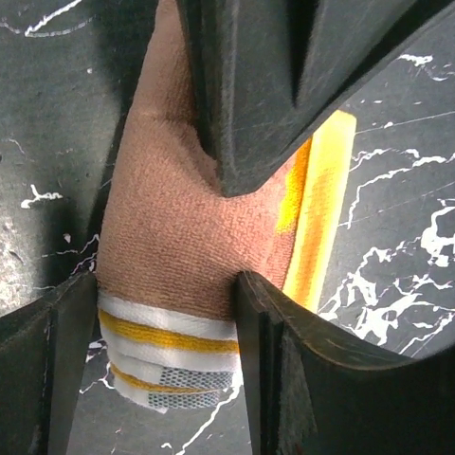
In this image, how far are the gripper's fingertips from the cloth seen at (185, 236) (cm)? No need to be exact. Format: JSON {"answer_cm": 2}
